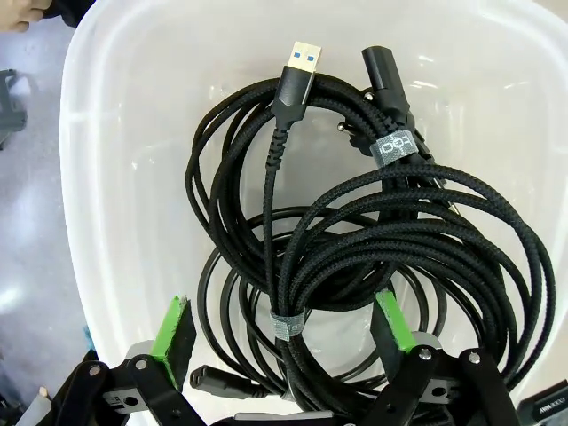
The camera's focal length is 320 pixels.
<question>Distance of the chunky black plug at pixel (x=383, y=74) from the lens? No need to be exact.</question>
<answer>Its depth is about 5 inches.</answer>
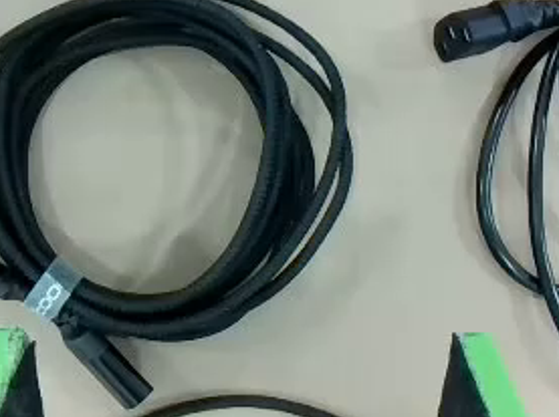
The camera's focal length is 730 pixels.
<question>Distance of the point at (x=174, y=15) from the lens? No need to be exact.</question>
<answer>Its depth is about 10 inches.</answer>
